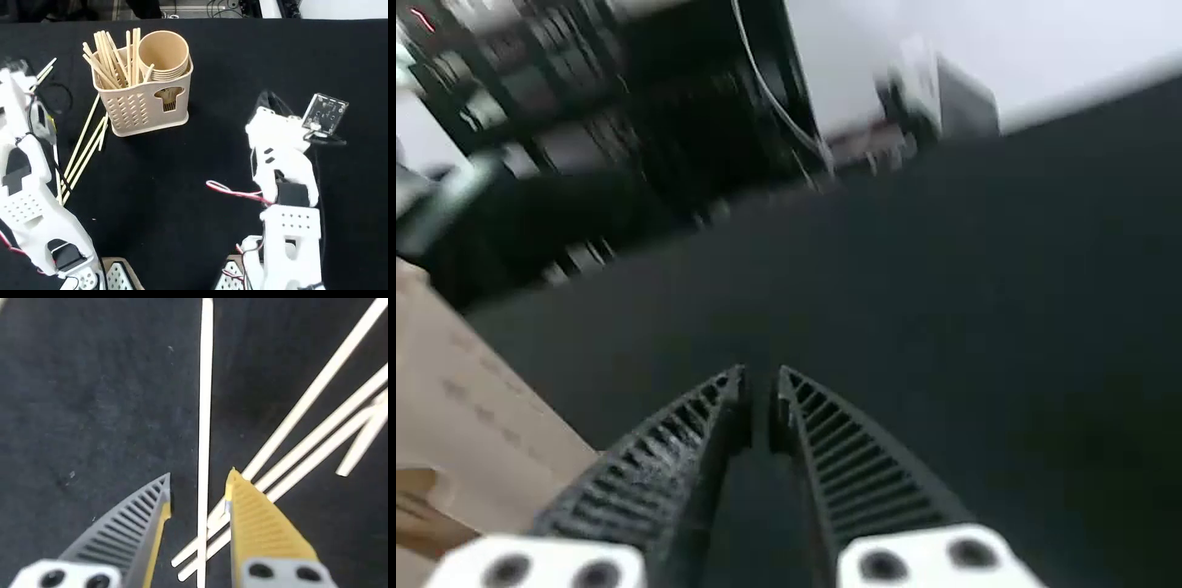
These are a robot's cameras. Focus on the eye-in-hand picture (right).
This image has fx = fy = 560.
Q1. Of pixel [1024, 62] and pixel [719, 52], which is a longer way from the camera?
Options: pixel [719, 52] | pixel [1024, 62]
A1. pixel [719, 52]

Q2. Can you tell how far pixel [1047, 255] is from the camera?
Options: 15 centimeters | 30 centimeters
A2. 30 centimeters

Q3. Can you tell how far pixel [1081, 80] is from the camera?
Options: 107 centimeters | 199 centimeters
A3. 107 centimeters

